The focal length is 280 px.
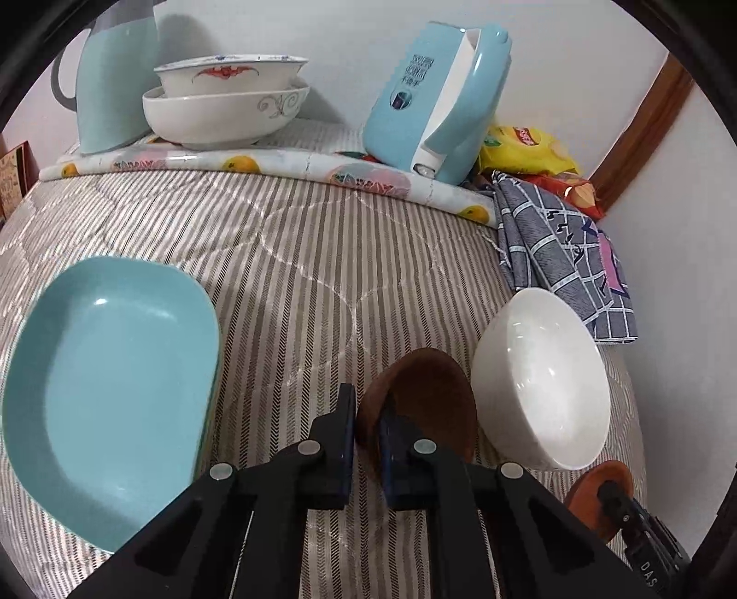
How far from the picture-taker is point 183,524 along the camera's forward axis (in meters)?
0.04

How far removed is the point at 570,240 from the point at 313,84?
1.322 ft

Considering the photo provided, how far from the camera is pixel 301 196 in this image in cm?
23.0

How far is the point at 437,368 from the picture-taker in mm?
123

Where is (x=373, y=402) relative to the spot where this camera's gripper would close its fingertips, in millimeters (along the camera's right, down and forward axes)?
(4, -5, -31)

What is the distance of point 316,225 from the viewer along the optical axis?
21.9 cm

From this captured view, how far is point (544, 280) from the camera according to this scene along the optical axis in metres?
0.23

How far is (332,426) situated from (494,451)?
0.13 metres

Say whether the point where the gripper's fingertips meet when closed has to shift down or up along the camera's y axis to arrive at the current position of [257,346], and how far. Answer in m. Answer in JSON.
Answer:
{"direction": "up", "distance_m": 0.020}

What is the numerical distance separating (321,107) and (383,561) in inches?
19.67

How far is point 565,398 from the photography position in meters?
0.17

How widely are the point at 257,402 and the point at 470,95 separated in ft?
0.88

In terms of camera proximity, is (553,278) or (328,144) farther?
(328,144)

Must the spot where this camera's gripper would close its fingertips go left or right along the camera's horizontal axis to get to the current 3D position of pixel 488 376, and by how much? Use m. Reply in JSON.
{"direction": "right", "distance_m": 0.066}

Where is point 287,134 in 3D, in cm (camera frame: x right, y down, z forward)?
(-9.6, -23.4, 29.1)

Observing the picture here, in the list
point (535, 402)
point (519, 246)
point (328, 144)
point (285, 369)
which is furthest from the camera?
point (328, 144)

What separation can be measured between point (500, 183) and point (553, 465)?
266mm

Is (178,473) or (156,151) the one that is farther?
(156,151)

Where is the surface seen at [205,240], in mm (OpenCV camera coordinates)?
(-117, -59, 180)

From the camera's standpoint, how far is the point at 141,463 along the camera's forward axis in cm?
9.6

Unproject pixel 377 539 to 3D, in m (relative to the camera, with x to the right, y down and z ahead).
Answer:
(0.007, 0.116, 0.117)

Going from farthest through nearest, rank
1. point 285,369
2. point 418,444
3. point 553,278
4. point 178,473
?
point 553,278 > point 285,369 > point 178,473 > point 418,444

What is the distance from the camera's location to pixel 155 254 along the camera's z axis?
161mm

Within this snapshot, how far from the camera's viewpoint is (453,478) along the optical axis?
0.06 meters

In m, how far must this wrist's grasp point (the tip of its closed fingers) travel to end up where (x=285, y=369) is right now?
0.05

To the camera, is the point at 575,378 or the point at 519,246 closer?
the point at 575,378

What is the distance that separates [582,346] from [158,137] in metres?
0.50
